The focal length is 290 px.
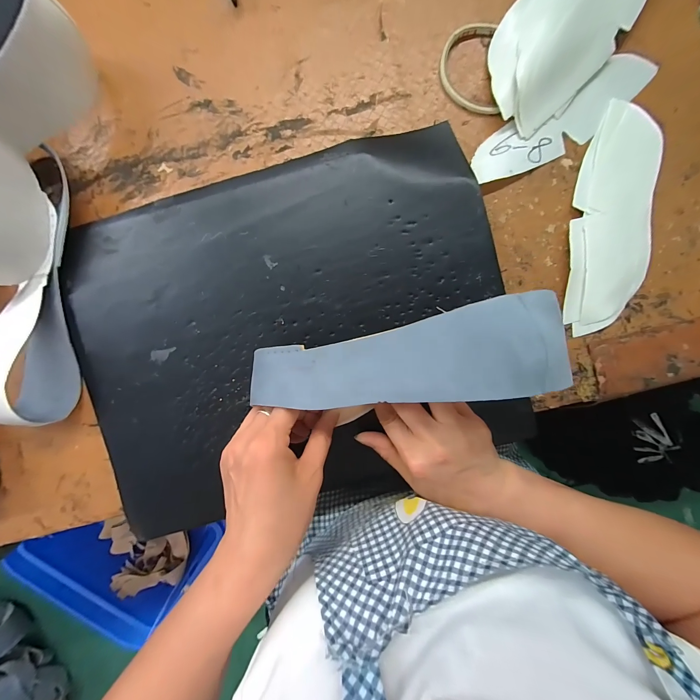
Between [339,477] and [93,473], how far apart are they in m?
0.269

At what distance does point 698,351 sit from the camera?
0.292 metres

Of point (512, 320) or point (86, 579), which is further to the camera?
point (86, 579)

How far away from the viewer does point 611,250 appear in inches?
11.05

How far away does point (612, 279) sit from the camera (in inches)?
11.30

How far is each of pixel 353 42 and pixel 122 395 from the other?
41.1 centimetres

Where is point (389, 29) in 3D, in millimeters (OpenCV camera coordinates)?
(39, -312, 286)

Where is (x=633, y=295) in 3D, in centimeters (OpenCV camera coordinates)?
(28.2, -5.4, 29.3)

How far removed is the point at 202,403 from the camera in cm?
28.8

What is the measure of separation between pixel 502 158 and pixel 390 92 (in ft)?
0.420

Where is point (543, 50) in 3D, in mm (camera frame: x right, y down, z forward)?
(174, -270, 265)

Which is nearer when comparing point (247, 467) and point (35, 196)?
point (247, 467)

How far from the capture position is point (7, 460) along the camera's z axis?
311 millimetres

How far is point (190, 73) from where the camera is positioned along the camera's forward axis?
29.1cm

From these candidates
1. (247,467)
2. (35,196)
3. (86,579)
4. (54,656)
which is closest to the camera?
(247,467)

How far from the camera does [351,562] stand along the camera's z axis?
21.0 cm

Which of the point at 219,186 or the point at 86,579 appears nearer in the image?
the point at 219,186

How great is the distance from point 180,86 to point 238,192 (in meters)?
0.129

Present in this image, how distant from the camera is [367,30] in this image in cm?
28.6

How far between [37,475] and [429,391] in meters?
0.414

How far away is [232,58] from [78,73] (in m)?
0.136

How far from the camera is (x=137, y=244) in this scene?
28.1 centimetres

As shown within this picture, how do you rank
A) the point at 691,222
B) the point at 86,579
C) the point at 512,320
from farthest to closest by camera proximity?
the point at 86,579 → the point at 691,222 → the point at 512,320
